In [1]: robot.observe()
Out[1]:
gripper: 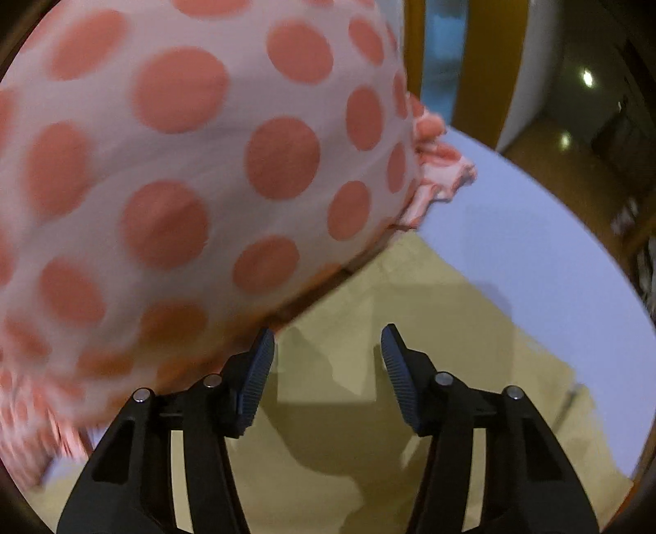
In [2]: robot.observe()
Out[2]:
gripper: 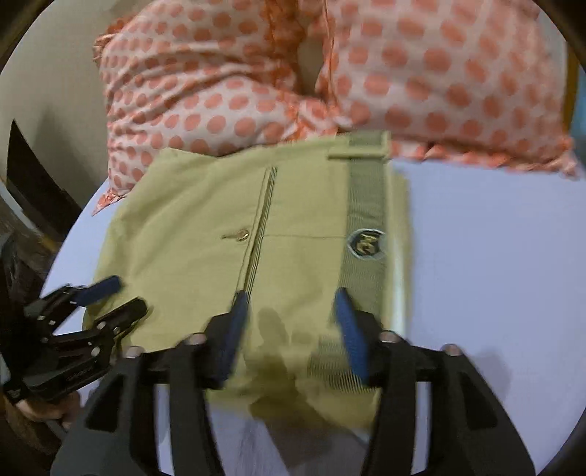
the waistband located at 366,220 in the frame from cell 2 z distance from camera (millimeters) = 150
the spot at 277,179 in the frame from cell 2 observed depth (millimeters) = 187
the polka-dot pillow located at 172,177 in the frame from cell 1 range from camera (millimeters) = 63
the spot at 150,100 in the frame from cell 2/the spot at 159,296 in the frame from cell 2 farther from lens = spot at 150,100 in the frame from cell 2
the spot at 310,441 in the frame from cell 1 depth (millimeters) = 113
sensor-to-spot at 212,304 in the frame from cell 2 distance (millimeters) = 151
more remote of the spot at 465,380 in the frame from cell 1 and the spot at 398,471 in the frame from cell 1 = spot at 465,380 in the frame from cell 1
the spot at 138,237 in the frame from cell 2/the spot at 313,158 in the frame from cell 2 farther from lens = spot at 138,237 in the frame from cell 2
